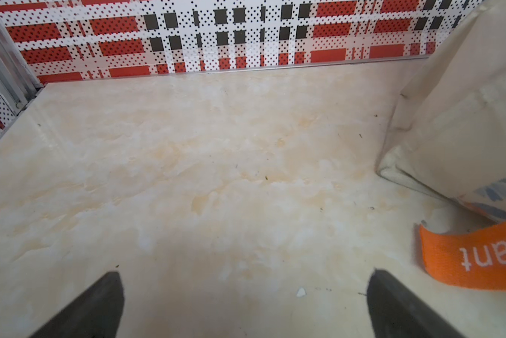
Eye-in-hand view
### Relative to my fingertips, how far to the side is the orange handle at <505, 254>, in inches? Return JSON. Positive means right.
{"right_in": 6.2}

### Along the gripper's forward direction, how far do the fingertips have left to the orange handle at <505, 254>, in inches? Return JSON.
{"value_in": 1.7}

